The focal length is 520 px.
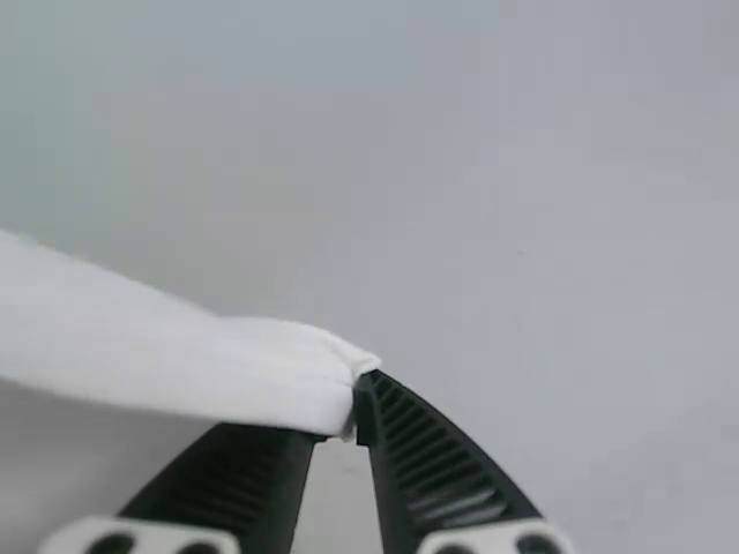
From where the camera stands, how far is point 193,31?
30.2 cm
